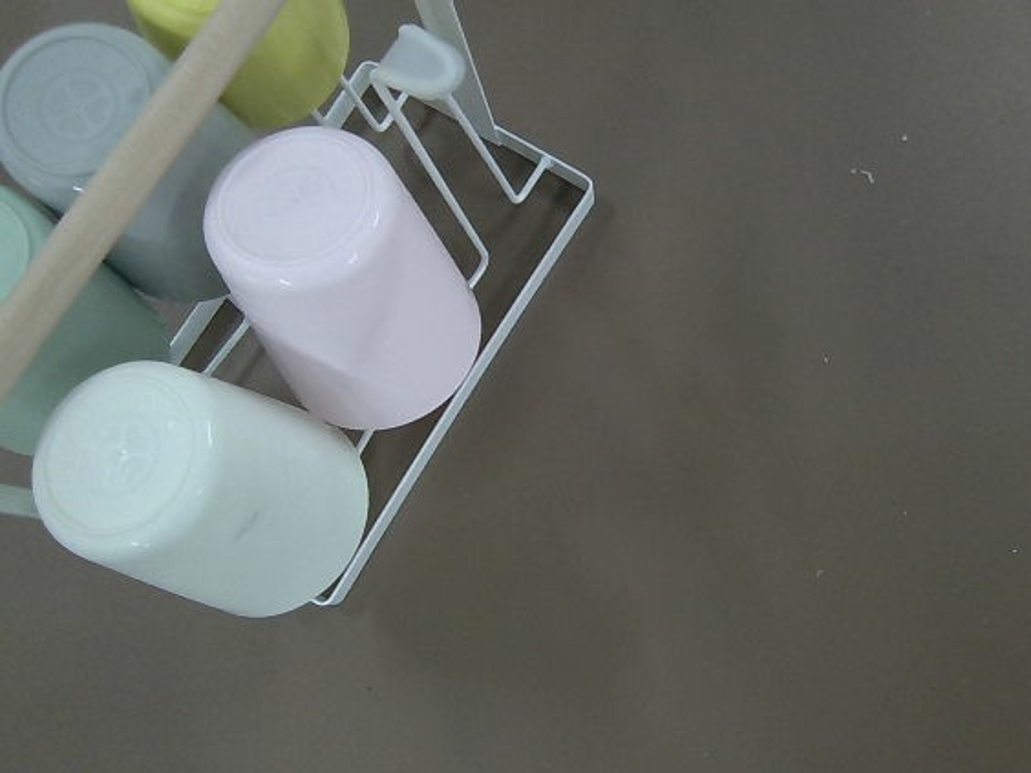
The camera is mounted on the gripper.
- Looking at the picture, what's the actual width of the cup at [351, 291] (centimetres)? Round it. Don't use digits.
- Six centimetres.
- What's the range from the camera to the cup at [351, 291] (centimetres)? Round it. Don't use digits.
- Twenty-four centimetres.
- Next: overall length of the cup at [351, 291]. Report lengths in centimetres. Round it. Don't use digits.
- Ten centimetres.
